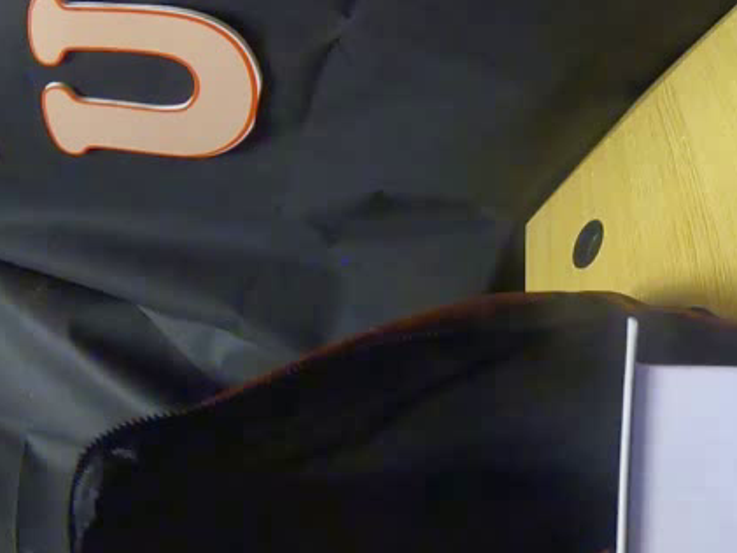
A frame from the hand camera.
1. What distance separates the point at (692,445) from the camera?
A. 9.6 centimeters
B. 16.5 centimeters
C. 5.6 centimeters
A
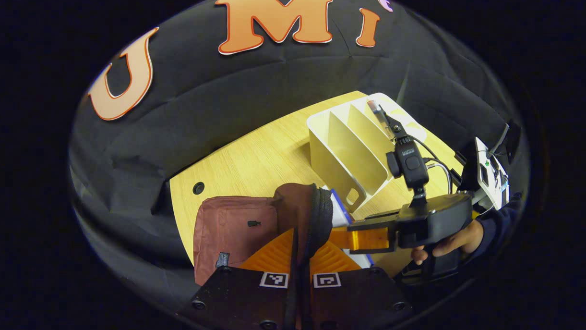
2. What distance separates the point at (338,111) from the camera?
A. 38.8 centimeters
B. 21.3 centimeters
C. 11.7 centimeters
A
